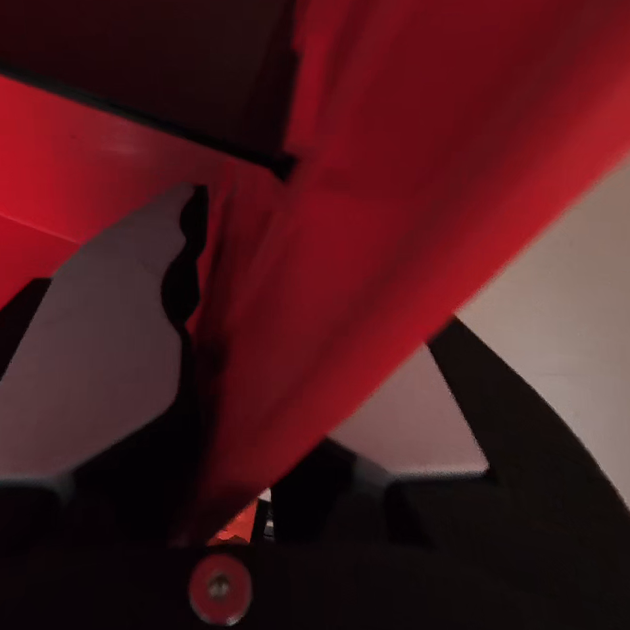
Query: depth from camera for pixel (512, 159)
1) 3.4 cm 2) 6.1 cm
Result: 1)
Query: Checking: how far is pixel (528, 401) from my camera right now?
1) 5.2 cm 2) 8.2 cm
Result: 2)
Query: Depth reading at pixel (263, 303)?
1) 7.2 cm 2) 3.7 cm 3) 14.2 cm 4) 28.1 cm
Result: 1)
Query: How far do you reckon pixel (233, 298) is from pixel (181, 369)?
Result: 1.9 cm
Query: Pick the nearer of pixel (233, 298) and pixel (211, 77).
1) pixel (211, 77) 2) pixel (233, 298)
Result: 1)
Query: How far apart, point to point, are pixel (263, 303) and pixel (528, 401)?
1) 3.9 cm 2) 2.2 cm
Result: 1)
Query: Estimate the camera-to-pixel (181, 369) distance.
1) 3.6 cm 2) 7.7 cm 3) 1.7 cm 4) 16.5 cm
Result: 2)
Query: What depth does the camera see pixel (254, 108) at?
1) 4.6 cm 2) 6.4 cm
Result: 2)
